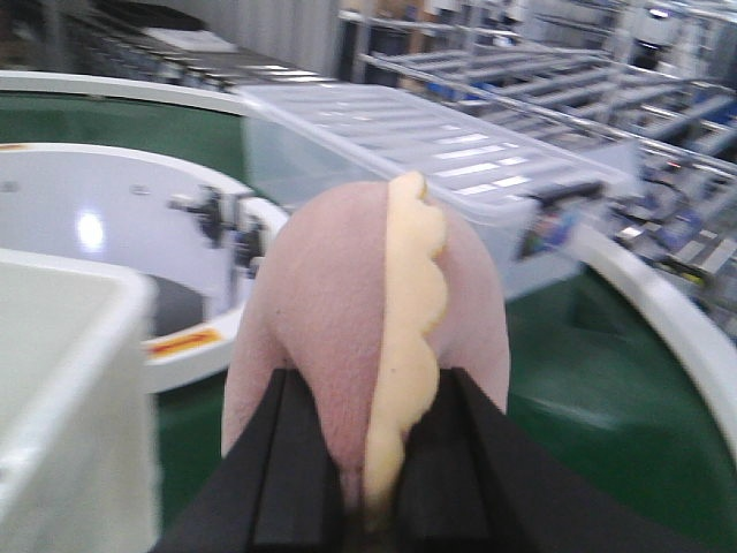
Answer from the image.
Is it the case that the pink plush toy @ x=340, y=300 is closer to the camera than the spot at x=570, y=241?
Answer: yes
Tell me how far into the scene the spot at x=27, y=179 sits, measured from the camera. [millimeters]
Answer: about 964 millimeters
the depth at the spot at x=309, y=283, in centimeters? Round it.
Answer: about 11 centimeters
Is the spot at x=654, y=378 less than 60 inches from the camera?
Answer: yes
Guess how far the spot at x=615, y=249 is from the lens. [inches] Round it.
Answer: about 38 inches
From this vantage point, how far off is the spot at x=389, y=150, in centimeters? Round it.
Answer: about 85 centimeters
